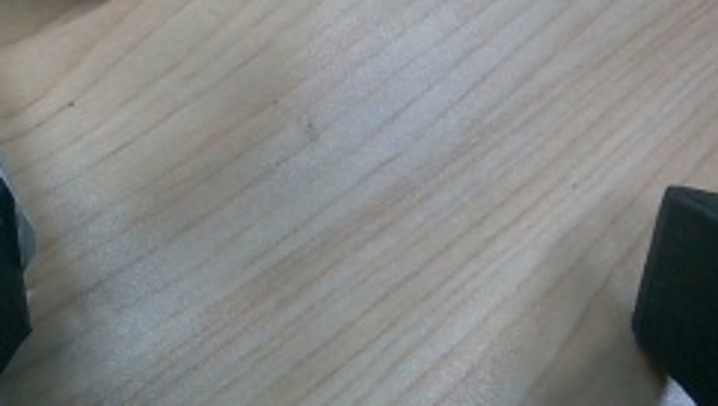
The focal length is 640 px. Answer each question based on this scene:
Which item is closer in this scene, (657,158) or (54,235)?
(54,235)

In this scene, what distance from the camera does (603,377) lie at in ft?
0.332

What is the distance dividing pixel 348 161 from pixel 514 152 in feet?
0.094

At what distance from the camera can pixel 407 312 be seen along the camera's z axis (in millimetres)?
101

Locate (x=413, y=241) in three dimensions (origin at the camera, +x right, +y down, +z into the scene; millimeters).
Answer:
(8, 6, 105)

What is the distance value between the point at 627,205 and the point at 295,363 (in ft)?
0.201

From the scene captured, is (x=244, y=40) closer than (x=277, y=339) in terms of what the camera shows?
No

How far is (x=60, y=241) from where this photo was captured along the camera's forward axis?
9.6 cm

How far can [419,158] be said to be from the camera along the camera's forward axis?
0.112 m

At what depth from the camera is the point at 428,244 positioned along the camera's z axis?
0.346 ft

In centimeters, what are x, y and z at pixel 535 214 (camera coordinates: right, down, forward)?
(2.8, 0.2, 11.0)

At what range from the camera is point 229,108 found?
11.0 centimetres

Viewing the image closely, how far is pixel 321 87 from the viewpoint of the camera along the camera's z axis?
0.114 meters

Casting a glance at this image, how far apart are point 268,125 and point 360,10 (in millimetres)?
31

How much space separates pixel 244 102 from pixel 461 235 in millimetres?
43

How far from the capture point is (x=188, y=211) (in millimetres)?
102

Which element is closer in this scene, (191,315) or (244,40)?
(191,315)

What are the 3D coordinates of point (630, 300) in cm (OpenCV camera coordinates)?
(4.1, 1.5, 10.7)

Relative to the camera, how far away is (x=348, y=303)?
3.92 inches

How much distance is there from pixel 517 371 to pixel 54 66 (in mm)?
93

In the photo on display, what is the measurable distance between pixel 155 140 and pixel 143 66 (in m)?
0.016
